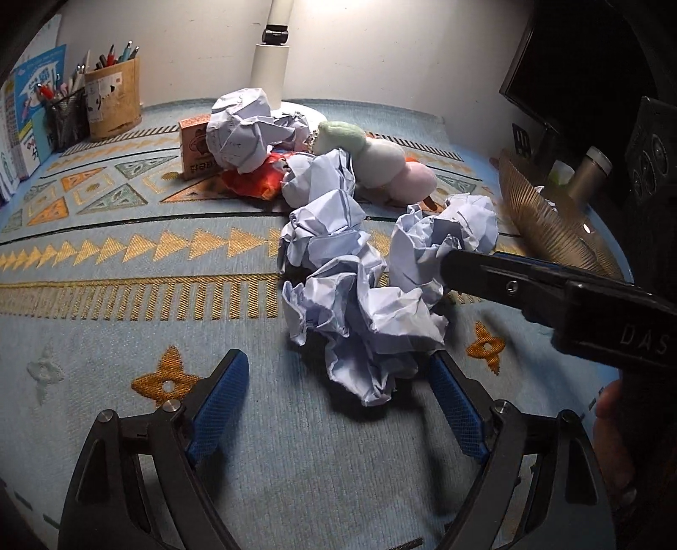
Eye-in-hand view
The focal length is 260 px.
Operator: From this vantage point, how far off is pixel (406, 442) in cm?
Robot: 11.3 cm.
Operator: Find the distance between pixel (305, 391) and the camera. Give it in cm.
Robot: 12.1 cm.
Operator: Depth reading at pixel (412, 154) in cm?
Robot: 34.2 cm.
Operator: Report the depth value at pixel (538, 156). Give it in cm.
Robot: 35.9 cm.
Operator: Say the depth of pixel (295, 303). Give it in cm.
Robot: 10.5 cm.
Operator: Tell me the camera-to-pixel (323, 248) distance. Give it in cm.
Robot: 12.7 cm.
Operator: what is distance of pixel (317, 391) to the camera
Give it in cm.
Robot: 12.2 cm.
